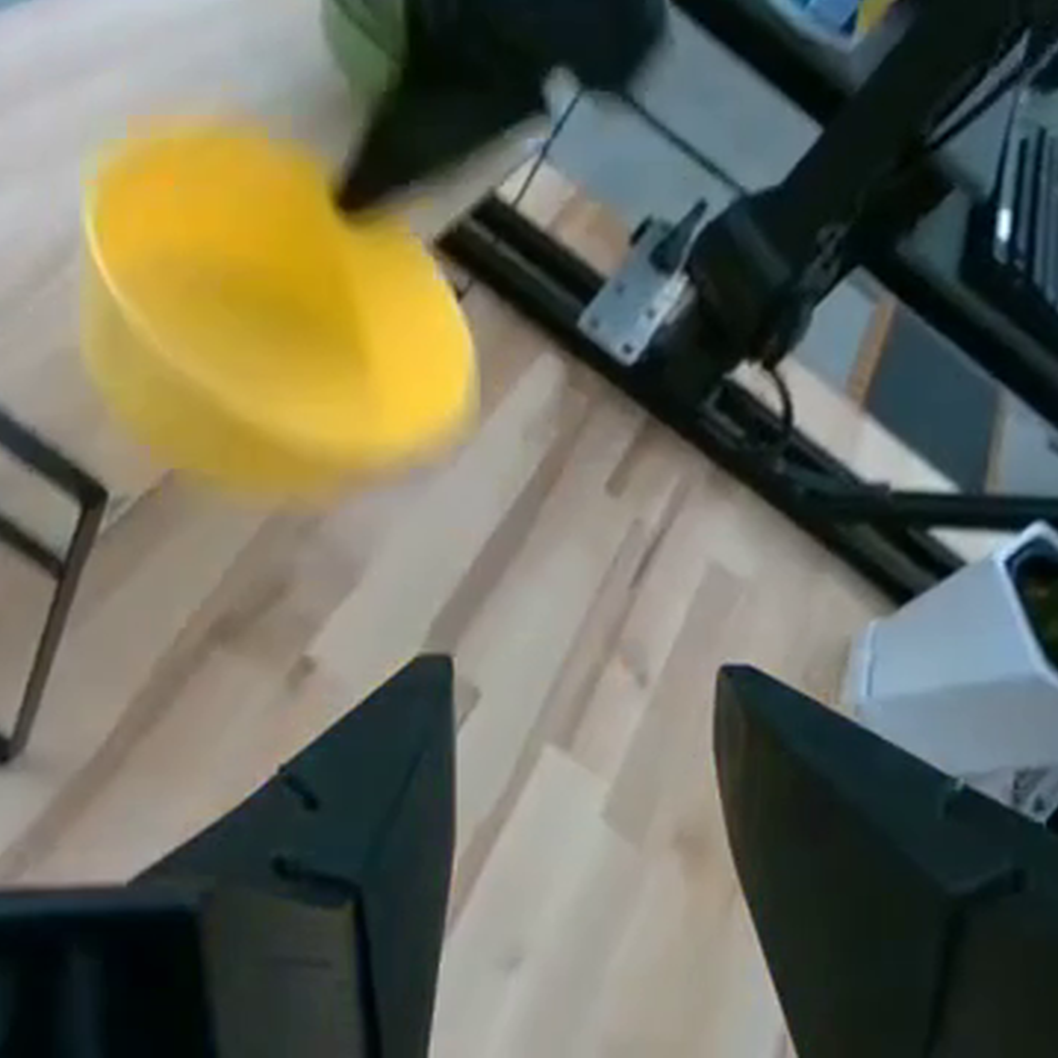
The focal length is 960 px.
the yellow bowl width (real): 113 mm
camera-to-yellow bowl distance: 310 mm
